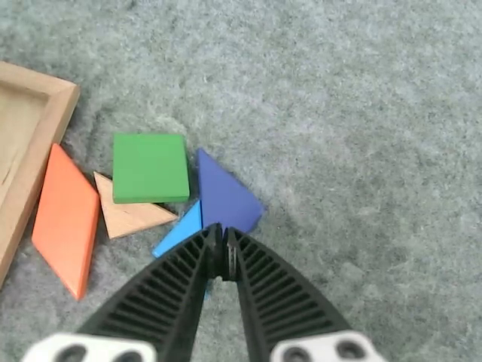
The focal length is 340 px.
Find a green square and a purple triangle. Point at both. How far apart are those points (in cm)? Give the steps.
Green square: at (149, 160), depth ≈ 16.7 cm
Purple triangle: at (228, 204), depth ≈ 17.4 cm
Offset in the image plane ≈ 4.4 cm
Depth offset = 17.4 - 16.7 = 0.7 cm
Distance = sqrt(offset in the image plane^2 + depth offset^2) = sqrt(4.4^2 + 0.7^2) = 4.5 cm
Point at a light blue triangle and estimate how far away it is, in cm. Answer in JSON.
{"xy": [190, 224], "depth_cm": 16.8}
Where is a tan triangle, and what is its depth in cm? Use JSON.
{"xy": [126, 219], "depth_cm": 16.4}
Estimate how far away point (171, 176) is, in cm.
16.7
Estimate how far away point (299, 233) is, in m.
0.184
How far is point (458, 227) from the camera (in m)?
0.202
